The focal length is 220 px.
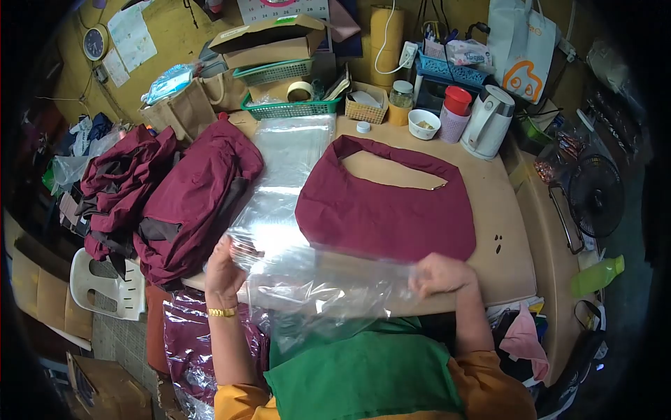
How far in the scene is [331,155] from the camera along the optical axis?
1.629 feet

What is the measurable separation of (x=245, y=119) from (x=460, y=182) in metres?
0.733

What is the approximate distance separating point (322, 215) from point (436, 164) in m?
0.306

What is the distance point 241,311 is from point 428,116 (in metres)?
0.833

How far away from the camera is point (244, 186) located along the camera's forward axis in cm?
48.4

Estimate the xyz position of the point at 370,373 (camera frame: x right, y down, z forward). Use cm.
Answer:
(4.0, 16.8, 17.8)

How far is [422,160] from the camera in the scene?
48.6 cm

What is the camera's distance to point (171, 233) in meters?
0.395

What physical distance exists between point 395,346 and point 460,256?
26.1cm

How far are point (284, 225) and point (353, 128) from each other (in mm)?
373

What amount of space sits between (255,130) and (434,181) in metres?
0.578

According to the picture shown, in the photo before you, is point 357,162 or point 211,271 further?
point 357,162

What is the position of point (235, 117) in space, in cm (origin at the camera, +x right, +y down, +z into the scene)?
(-37.7, -37.3, 71.3)

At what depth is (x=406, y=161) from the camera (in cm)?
50.4

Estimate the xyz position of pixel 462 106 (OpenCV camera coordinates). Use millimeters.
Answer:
(363, -298, 463)

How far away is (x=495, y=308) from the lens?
0.388 m

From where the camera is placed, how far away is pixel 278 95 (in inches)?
30.78

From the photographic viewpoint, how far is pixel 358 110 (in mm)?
594

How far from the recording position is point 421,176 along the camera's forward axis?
510 mm
